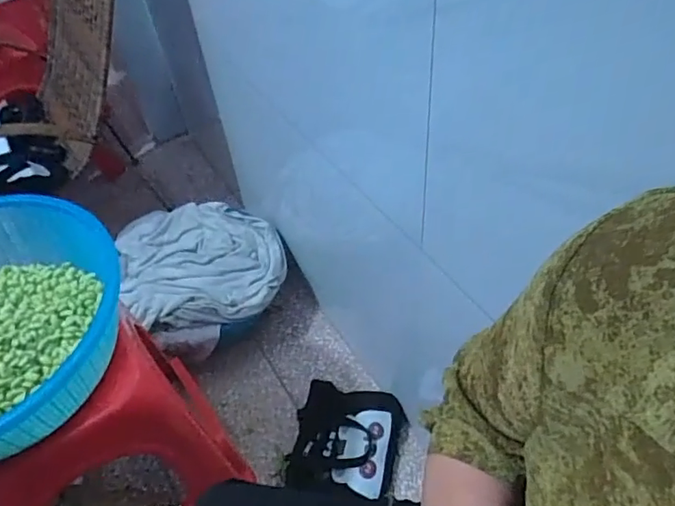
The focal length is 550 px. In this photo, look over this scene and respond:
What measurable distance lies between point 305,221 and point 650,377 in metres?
1.17

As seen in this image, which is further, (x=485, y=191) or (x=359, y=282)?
(x=359, y=282)

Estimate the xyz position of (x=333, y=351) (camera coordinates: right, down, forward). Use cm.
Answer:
(-1.0, 23.9, 132.9)

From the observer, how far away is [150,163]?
182.5cm

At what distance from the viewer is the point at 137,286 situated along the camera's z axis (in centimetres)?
125.2

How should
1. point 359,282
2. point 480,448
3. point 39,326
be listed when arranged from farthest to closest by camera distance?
point 359,282
point 39,326
point 480,448

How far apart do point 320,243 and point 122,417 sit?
676 millimetres

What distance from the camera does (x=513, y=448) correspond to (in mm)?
391

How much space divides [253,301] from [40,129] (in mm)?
595

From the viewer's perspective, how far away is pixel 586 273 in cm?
25.8

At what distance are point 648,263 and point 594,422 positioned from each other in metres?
0.09

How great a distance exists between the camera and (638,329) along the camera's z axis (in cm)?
23.3

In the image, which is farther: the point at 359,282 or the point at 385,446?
the point at 359,282

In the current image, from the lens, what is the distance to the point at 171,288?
1.24m

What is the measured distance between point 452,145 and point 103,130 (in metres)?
1.59

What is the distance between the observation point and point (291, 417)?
1.26m

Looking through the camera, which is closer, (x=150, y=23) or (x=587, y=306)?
(x=587, y=306)

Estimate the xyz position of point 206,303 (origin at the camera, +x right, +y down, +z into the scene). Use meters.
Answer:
(-0.292, 0.113, 1.210)

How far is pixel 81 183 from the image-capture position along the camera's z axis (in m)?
1.70

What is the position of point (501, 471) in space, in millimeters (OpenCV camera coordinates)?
(118, 157, 396)

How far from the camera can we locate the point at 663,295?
22.4 cm

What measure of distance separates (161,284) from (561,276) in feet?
3.62

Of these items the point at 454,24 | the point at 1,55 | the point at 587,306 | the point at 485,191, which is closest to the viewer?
the point at 587,306
